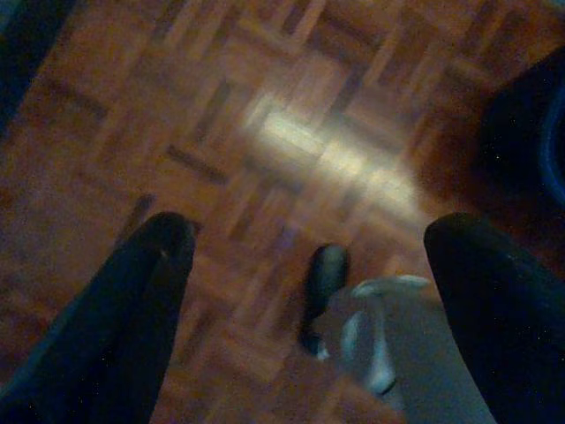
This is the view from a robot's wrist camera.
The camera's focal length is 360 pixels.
Operator: how far away is the spot at pixel 410,179 from the spot at pixel 292,115
I need it in millimeters.
Robot: 239 millimetres
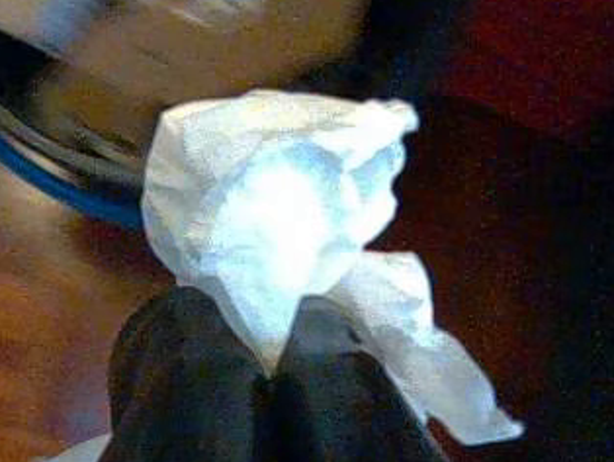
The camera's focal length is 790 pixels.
Operator: how far away is the spot at pixel 339,208 from the spot at pixel 175,89
I need it in millimeters.
Robot: 387 millimetres
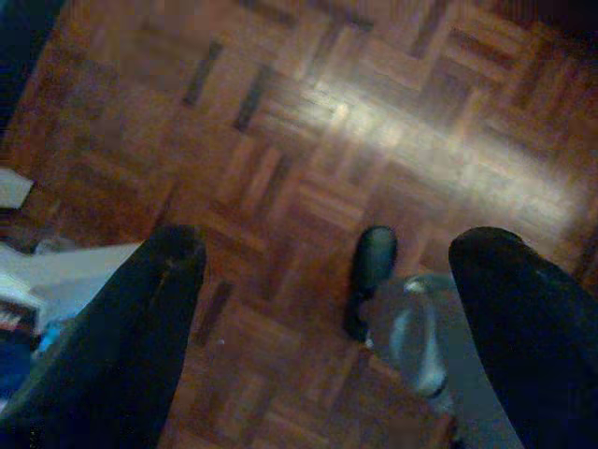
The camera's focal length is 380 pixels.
Operator: how far away is the spot at pixel 241,195 from the spot at pixel 199,361
I need it in millimeters.
Robot: 302 millimetres
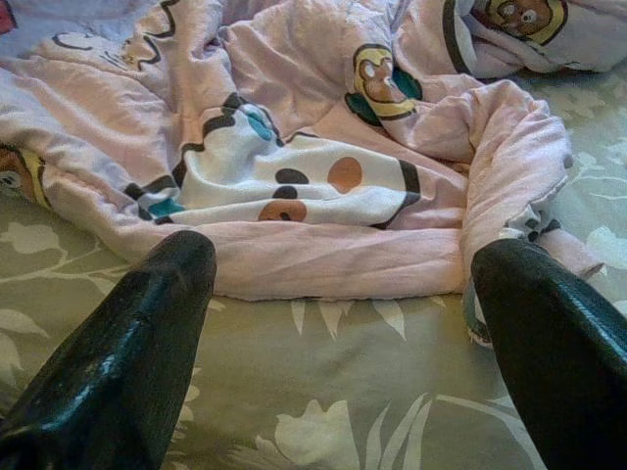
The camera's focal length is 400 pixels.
Operator: how far away is the spot at pixel 569,451 from the spot at pixel 522,21
I need it in millimeters.
Robot: 421 millimetres
